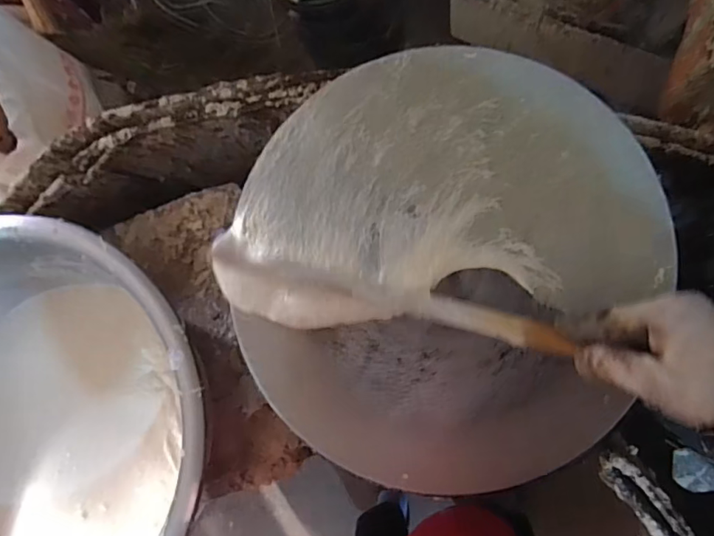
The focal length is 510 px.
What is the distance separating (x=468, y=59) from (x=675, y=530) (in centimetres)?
48.9

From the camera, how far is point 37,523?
2.460 feet

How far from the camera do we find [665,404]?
295 millimetres

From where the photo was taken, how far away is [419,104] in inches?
17.97

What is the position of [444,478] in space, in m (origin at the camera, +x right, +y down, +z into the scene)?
(0.075, 0.179, 0.412)

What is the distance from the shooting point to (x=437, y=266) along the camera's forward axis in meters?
0.424

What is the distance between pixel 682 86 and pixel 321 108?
553 mm

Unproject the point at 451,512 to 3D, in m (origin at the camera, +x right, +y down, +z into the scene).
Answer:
(0.142, 0.367, 0.720)

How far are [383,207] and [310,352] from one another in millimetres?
141

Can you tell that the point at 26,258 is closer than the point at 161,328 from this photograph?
No

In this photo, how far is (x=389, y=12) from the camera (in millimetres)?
1258

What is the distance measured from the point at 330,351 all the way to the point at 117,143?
467 mm

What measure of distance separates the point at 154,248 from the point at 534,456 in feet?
2.044

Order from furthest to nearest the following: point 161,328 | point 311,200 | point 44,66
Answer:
1. point 44,66
2. point 161,328
3. point 311,200

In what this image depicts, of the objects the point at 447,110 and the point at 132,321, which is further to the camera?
the point at 132,321

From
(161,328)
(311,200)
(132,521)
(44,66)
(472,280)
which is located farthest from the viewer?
(44,66)

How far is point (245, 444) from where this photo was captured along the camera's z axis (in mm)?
704

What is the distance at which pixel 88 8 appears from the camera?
1557 mm

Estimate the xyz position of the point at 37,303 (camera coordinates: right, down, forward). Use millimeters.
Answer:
(-455, 56, 804)

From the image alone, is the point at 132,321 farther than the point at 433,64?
Yes

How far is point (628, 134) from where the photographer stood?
0.412 m

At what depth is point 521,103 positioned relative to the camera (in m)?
0.434

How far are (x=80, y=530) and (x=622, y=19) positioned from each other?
1.448 m
